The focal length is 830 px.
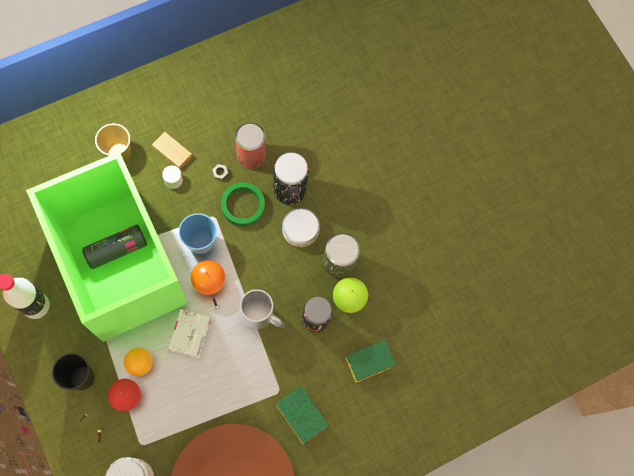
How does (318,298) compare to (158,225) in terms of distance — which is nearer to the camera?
(318,298)

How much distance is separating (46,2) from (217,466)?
2.054 metres

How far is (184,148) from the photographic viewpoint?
1931 millimetres

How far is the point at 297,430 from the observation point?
69.20 inches

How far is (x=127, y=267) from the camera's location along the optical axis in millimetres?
1863

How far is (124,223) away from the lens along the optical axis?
1.892 m

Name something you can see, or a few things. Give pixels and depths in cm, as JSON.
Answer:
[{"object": "can", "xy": [250, 145], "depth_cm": 183.6}, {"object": "cup", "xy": [113, 140], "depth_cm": 192.7}]

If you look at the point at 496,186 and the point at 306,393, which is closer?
the point at 306,393

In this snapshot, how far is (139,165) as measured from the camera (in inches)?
76.24

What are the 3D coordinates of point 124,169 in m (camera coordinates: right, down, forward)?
(-0.392, -0.140, 1.699)

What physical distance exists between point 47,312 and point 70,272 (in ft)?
0.656

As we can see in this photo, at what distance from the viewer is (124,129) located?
1.871 metres

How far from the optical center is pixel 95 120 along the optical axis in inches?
77.23

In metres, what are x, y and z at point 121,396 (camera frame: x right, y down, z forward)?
(-0.405, 0.328, 1.726)

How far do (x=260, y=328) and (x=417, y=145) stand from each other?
57.8 cm

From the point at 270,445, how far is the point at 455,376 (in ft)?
1.420

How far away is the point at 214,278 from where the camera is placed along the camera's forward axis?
180.3 centimetres
